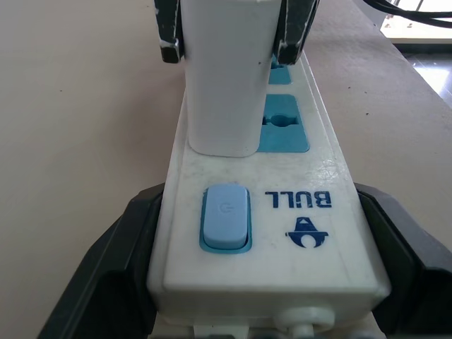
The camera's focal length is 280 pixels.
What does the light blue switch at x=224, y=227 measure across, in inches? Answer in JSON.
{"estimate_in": 0.5}
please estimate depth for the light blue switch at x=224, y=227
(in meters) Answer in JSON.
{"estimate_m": 0.071}
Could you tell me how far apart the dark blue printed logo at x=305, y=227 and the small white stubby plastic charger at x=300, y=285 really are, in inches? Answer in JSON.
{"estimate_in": 0.6}
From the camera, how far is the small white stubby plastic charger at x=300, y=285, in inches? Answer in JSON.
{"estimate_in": 2.6}
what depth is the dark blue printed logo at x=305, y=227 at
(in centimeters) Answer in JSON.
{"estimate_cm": 7.5}
